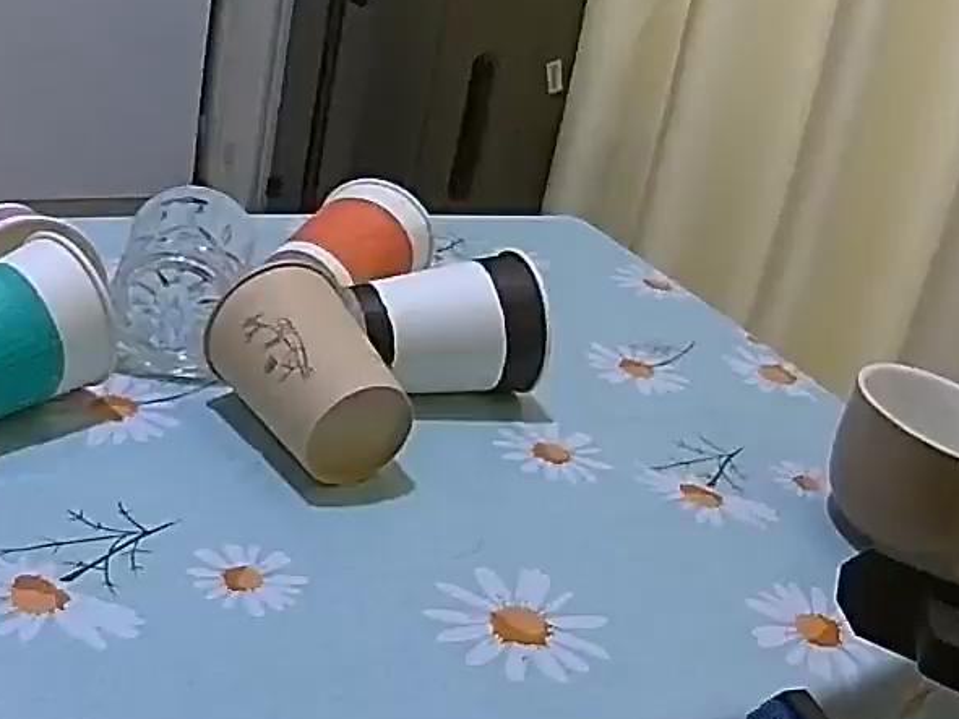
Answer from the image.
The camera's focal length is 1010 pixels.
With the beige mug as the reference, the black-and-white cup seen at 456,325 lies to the left in the picture.
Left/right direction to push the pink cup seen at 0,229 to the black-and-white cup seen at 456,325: right.
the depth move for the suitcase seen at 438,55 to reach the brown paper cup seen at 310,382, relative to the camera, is closer
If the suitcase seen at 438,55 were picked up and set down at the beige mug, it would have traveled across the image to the right.
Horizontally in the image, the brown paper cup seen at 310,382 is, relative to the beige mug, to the left.
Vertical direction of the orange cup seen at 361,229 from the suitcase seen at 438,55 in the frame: down
